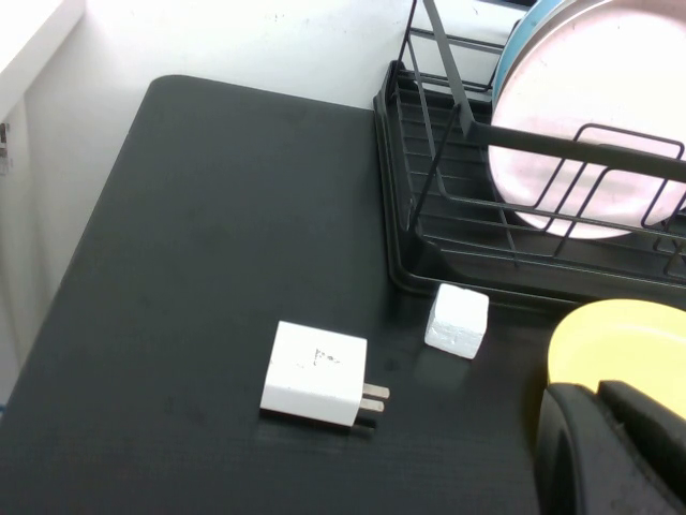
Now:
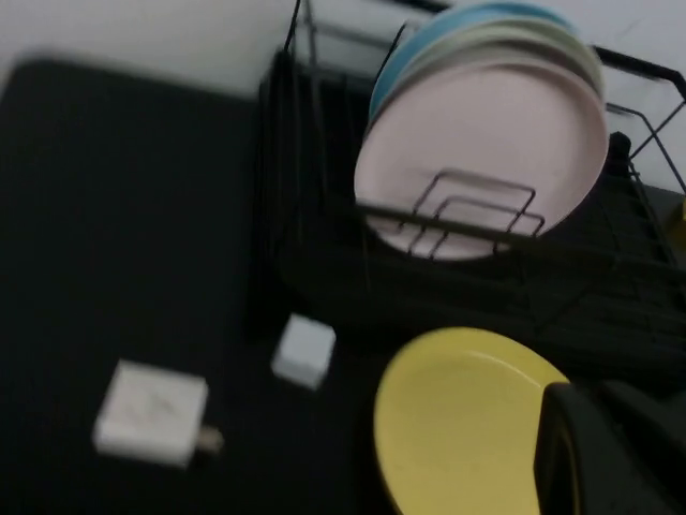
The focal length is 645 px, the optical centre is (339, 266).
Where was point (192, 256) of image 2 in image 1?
[328, 237]
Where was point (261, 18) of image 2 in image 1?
[375, 33]
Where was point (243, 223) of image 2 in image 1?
[374, 211]
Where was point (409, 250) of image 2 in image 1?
[550, 228]
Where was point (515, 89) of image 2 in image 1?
[655, 35]
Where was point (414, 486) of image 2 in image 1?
hidden
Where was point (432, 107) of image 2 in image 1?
[568, 62]
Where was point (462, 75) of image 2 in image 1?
[599, 23]
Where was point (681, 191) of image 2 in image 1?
out of view
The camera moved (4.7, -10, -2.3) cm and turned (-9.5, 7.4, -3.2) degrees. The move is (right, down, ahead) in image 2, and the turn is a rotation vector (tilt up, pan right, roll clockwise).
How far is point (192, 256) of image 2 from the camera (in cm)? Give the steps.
Match in image 1: (328, 237)
Lens distortion: small
With the camera's turn undone = (328, 237) rotated by (9.5, -7.4, 3.2) degrees = (247, 124)
Disparity in y = 124 - 256 = -132 px
Pixels from centre = 124 - 266 = -142 px
Depth = (focal length * move down - pixels from centre * move ahead) / disparity = (645 * (-10) - (-142) * (-2.3)) / (-132) = (-6450 - 326.6) / (-132) = -6776.6 / (-132) = 51.3 cm
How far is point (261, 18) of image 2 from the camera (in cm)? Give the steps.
Match in image 1: (375, 33)
Lens distortion: small
With the camera's turn undone = (375, 33) rotated by (9.5, -7.4, 3.2) degrees = (308, -97)
Disparity in y = -97 - 18 = -115 px
Pixels from centre = -97 - 266 = -363 px
Depth = (focal length * move down - pixels from centre * move ahead) / disparity = (645 * (-10) - (-363) * (-2.3)) / (-115) = (-6450 - 834.9) / (-115) = -7284.9 / (-115) = 63.3 cm
